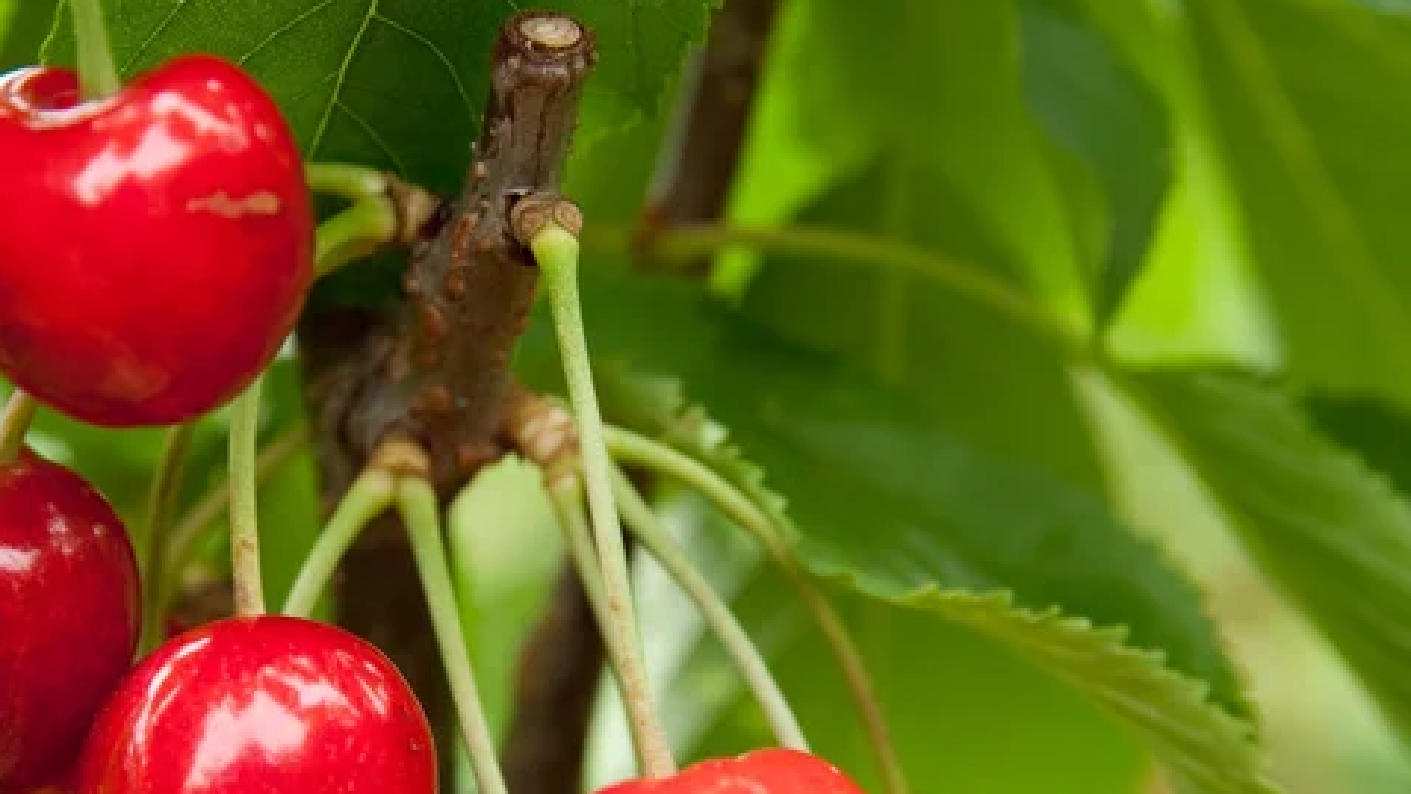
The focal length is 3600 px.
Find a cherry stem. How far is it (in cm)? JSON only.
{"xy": [597, 494], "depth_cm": 21.4}
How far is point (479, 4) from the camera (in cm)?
23.0
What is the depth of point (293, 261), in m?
0.203
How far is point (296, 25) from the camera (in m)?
0.227
